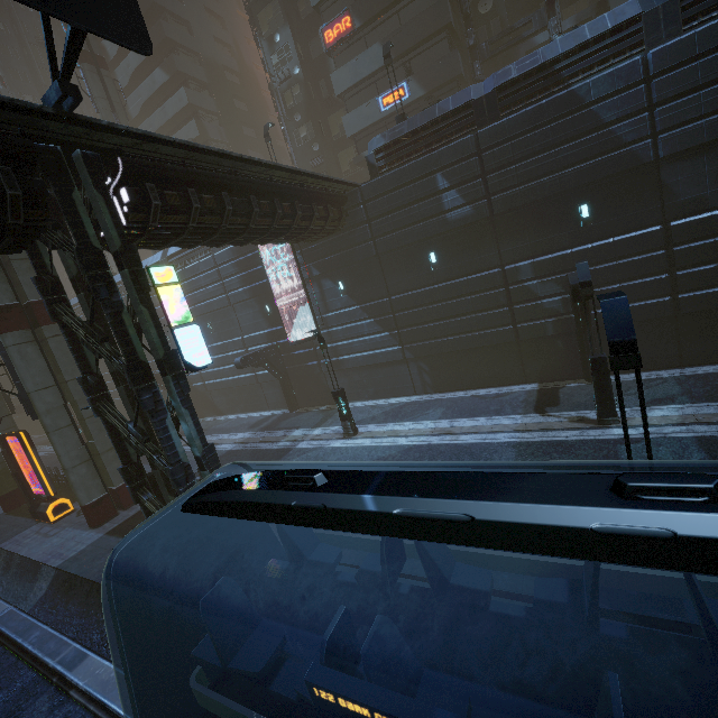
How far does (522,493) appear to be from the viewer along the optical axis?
97.0 inches

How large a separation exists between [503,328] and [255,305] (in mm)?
16124

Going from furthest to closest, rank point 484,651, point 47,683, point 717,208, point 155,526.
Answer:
1. point 717,208
2. point 47,683
3. point 155,526
4. point 484,651

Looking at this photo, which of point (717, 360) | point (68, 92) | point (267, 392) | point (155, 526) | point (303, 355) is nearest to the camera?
point (155, 526)

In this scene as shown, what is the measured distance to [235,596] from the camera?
3.93m

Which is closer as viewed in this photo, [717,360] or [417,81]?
[717,360]

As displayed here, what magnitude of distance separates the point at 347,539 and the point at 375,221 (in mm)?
17044

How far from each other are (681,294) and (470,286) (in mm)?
8145

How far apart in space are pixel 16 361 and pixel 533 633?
19.4 meters

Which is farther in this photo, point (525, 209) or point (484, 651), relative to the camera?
point (525, 209)

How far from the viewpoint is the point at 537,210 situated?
15711mm

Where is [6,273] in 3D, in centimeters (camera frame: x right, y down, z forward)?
(-1479, -360, 1505)

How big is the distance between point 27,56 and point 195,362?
6935 centimetres

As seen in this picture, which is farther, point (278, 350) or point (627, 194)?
point (278, 350)

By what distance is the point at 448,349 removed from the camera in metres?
19.2

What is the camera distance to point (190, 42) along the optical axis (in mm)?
37281

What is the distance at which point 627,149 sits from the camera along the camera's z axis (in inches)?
537

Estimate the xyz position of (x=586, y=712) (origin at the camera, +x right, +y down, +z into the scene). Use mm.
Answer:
(1821, 2836, 2877)

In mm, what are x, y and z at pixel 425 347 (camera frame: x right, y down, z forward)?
(3678, -649, 19781)

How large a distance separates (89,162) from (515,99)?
15.8 meters

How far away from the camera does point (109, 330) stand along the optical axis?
11.3 m

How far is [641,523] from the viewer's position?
2.02 meters

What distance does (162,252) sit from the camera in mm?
28641
